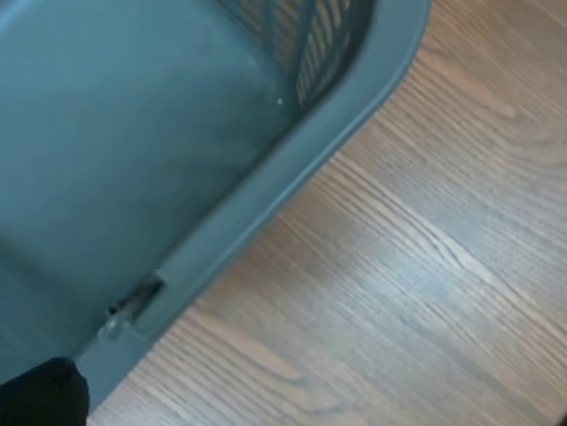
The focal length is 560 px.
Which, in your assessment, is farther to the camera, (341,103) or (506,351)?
(506,351)

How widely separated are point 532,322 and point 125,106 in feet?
1.235

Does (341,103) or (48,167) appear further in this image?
(48,167)

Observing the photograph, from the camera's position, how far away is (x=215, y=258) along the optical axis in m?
0.182

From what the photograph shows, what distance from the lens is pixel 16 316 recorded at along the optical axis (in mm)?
460

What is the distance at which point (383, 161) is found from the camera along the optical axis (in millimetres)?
454

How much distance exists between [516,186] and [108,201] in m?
0.332

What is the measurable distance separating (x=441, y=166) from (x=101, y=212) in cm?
27.4

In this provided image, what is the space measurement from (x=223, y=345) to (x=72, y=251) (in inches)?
5.38

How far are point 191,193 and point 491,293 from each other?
0.258 meters

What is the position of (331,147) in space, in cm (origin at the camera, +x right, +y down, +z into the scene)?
(1.6, -2.2, 18.2)

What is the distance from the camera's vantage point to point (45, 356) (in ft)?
1.496

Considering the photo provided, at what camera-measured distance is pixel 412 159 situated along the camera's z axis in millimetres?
452

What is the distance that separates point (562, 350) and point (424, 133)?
0.718 feet

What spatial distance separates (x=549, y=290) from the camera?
442 mm

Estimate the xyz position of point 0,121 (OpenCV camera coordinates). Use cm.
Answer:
(-21.4, -7.1, 46.6)

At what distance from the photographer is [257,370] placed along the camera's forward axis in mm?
456

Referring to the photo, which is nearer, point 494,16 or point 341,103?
point 341,103

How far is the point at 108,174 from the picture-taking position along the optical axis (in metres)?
0.460

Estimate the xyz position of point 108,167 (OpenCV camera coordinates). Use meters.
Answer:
(-0.133, -0.036, 0.460)

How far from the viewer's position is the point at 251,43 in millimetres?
447
